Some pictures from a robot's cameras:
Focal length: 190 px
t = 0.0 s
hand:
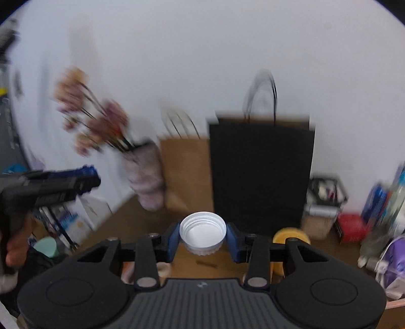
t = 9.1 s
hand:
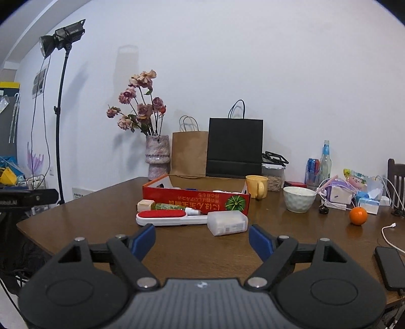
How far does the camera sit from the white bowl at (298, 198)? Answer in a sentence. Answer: The depth of the white bowl at (298, 198) is 540 mm.
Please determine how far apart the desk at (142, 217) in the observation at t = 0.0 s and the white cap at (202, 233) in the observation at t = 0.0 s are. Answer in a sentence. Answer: Going straight from the desk at (142, 217) in the observation at t = 0.0 s to the white cap at (202, 233) in the observation at t = 0.0 s covers 584 mm.
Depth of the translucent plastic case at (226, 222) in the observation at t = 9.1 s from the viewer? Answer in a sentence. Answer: The distance between the lens and the translucent plastic case at (226, 222) in the observation at t = 9.1 s is 421 mm.
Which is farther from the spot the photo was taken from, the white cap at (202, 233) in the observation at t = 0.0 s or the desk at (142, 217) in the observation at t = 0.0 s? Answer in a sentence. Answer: Out of the white cap at (202, 233) in the observation at t = 0.0 s and the desk at (142, 217) in the observation at t = 0.0 s, the one further from the camera is the desk.
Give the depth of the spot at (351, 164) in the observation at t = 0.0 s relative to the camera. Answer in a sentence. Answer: From where the picture was taken, the spot at (351, 164) in the observation at t = 0.0 s is about 410 mm away.
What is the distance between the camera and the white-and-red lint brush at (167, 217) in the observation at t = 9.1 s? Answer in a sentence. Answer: Along the camera's viewing axis, the white-and-red lint brush at (167, 217) in the observation at t = 9.1 s is 458 mm out.
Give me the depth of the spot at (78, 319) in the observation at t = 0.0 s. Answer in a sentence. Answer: The distance between the lens and the spot at (78, 319) in the observation at t = 0.0 s is 32 mm.
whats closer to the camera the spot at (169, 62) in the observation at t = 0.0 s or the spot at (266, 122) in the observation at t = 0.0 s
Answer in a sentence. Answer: Checking the spot at (169, 62) in the observation at t = 0.0 s against the spot at (266, 122) in the observation at t = 0.0 s, the one with less depth is the spot at (266, 122) in the observation at t = 0.0 s.
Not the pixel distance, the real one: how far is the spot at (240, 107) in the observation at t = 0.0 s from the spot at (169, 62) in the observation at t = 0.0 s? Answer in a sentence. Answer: In the real scene, the spot at (240, 107) in the observation at t = 0.0 s and the spot at (169, 62) in the observation at t = 0.0 s are separated by 254 mm, point to point.
